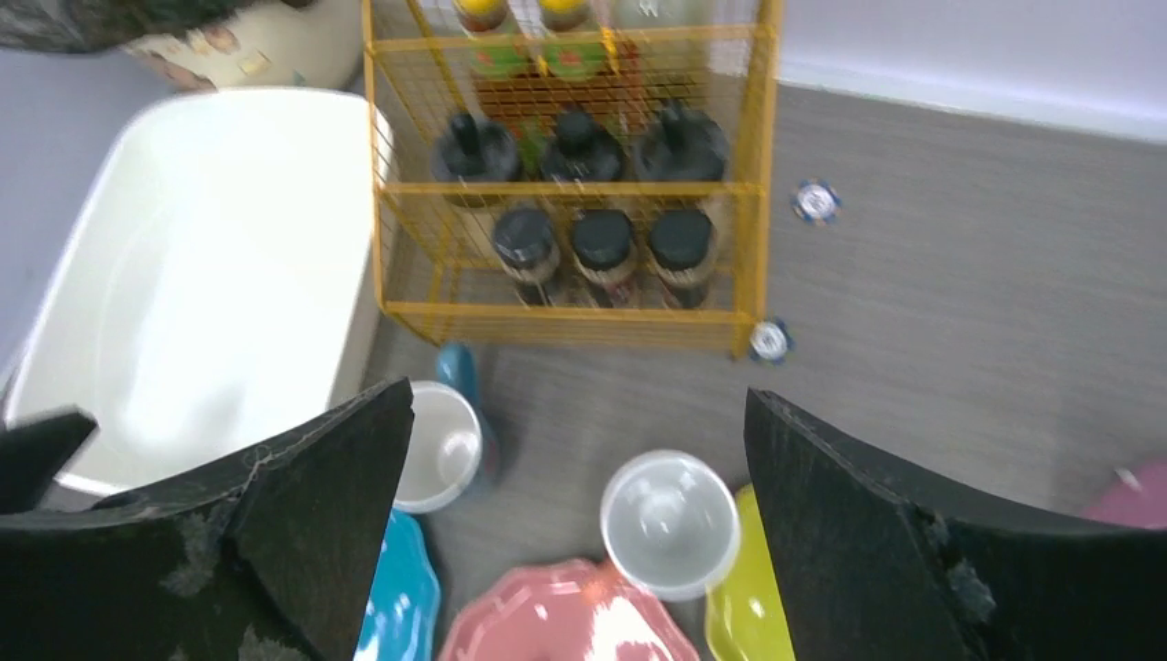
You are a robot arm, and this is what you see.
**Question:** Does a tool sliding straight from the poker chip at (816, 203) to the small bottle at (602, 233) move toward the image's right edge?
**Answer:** no

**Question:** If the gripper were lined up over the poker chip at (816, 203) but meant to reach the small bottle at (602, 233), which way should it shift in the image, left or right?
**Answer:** left

